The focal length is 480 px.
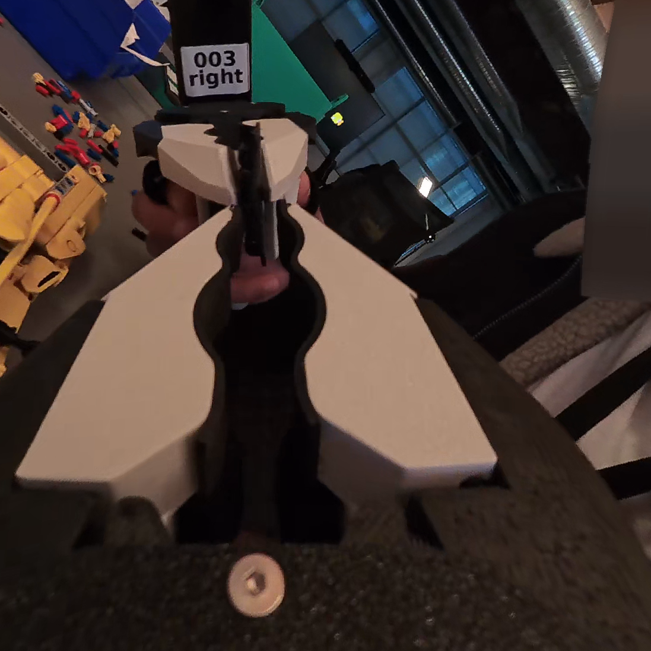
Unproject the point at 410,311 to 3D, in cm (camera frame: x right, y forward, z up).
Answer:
(1.6, 9.5, 0.4)

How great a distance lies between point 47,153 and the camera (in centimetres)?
23.9

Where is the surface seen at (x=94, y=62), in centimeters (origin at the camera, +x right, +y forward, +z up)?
(-22.9, 41.4, 26.1)

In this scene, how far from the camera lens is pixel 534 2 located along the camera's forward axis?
3.268 metres

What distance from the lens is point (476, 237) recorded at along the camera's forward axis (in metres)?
0.435

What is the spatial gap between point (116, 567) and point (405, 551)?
31 mm

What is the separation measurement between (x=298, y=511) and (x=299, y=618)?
258 millimetres

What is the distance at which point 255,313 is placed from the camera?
42.9 cm

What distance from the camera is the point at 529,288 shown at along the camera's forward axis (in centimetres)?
35.9

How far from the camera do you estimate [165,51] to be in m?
1.011

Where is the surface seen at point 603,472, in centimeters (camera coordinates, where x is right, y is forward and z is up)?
(14.5, 29.1, -7.3)

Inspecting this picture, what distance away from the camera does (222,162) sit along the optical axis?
0.505 feet

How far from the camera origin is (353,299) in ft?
0.318

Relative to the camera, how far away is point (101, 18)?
39.2 centimetres

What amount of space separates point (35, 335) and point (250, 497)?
141mm
